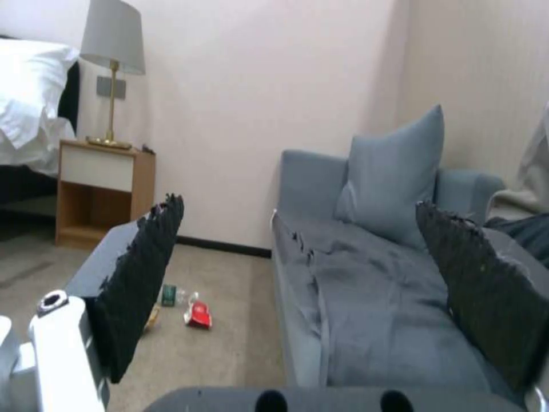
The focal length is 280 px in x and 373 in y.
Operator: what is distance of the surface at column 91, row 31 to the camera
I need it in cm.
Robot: Around 145.4 centimetres.
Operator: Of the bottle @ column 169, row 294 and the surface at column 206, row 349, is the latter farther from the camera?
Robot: No.
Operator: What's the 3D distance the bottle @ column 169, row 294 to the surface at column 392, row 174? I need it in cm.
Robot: Around 108.5 centimetres.
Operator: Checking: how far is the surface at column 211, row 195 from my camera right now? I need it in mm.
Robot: Around 1899 millimetres.
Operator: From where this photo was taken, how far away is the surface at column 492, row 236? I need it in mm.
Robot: Around 92 millimetres.
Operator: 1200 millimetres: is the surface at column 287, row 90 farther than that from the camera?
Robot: Yes.
